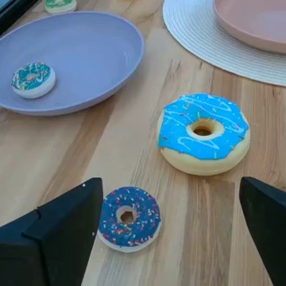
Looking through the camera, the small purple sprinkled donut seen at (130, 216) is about 19 cm away.
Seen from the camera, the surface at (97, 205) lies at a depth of 10 cm.
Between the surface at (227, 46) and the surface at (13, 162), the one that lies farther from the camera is the surface at (227, 46).
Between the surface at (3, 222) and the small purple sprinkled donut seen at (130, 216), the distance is 10 cm.
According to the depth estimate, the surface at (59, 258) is 7 cm from the camera.
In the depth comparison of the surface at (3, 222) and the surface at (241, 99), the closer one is the surface at (3, 222).
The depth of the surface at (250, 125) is 24 cm.
